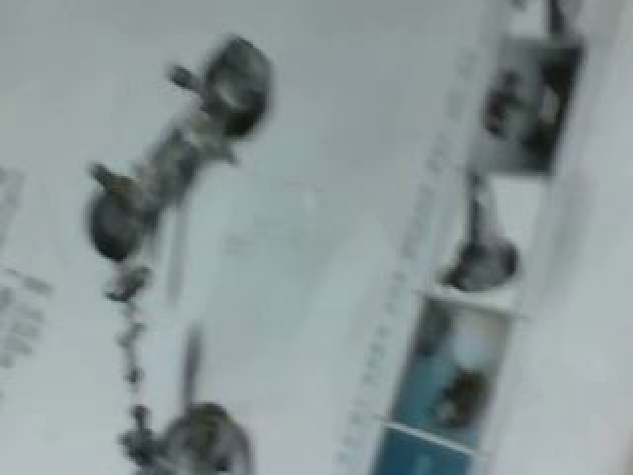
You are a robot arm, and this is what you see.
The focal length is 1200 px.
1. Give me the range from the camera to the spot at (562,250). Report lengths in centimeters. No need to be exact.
22 cm
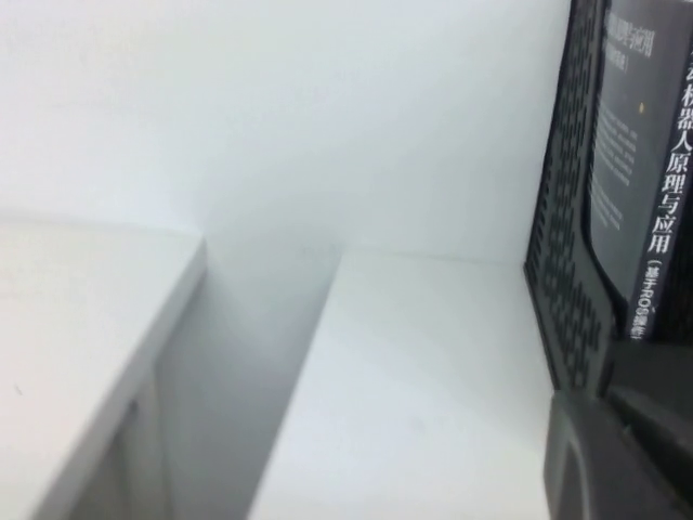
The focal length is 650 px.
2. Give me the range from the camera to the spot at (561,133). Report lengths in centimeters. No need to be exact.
55 cm
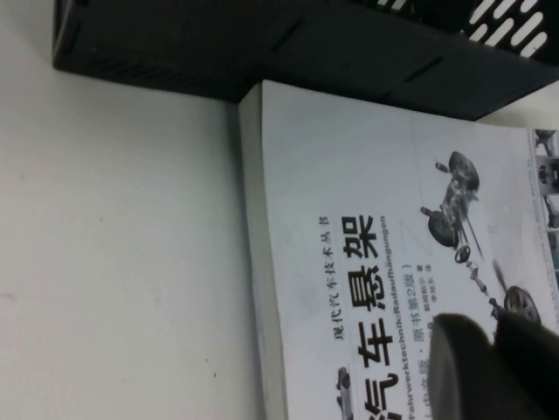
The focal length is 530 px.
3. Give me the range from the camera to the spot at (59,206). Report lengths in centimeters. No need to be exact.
26 cm
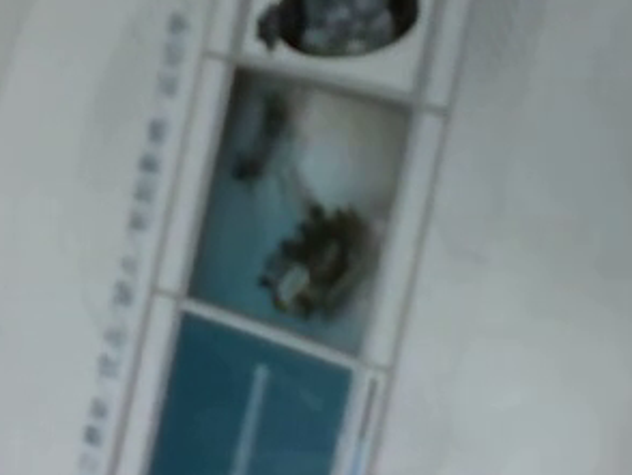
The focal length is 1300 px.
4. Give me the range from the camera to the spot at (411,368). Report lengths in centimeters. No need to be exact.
14 cm
